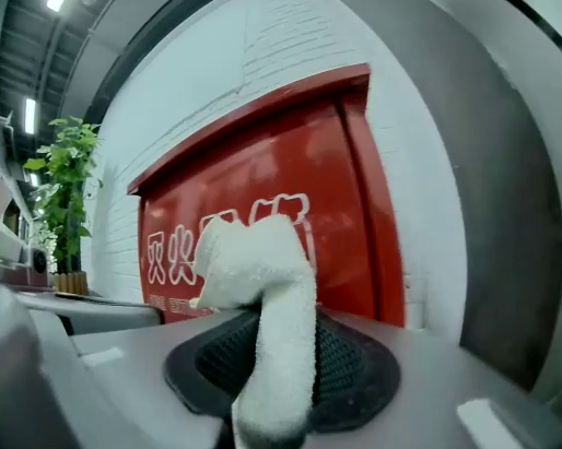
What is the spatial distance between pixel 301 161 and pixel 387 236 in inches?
3.38

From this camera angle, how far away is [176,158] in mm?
177

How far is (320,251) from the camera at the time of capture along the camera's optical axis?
0.114 meters

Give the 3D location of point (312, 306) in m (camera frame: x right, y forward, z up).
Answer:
(0.017, 0.082, -0.044)

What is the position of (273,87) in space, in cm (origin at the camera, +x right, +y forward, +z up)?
(-2.5, 42.6, 42.1)

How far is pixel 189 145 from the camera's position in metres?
0.164

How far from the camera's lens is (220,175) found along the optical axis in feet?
0.520

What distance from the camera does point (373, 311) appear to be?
0.096 meters

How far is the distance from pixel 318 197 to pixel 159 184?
0.227 meters

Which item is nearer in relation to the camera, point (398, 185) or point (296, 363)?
point (296, 363)

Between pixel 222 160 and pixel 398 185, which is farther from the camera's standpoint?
pixel 398 185

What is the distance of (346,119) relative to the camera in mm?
116

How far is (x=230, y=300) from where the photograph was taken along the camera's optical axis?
0.096m

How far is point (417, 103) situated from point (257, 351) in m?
0.496

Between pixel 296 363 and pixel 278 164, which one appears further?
pixel 278 164

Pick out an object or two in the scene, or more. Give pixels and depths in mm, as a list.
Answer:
- white cloth (268, 280): 87 mm

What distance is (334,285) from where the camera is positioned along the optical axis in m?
0.108
